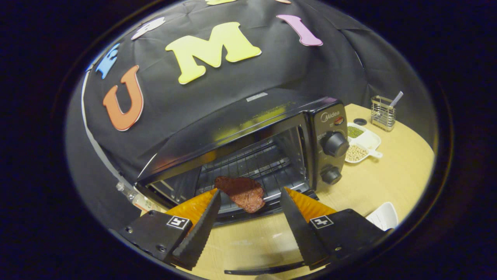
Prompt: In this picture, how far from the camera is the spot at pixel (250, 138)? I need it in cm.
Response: Looks like 11.9 cm.

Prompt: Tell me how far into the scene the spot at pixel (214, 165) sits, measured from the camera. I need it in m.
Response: 0.351 m.

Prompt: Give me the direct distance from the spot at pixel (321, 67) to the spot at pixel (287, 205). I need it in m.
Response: It's about 0.681 m.

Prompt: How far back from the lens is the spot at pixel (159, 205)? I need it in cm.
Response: Roughly 15.9 cm from the viewpoint.

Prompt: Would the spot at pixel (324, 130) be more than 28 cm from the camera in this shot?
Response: Nope

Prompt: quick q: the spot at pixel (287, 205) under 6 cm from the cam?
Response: Nope

